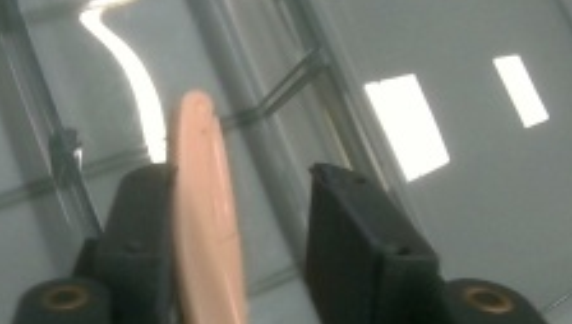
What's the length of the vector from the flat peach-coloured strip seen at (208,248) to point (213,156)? Looks like 3.1 centimeters.
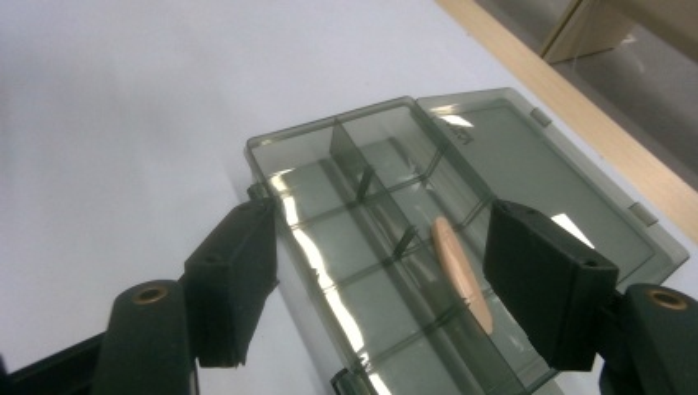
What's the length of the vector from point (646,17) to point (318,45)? Looks like 152.3 centimeters.
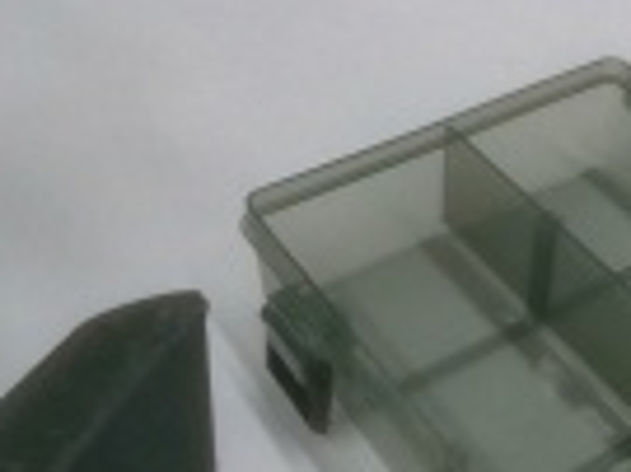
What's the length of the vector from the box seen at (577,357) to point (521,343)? Looks like 1.6 centimeters.
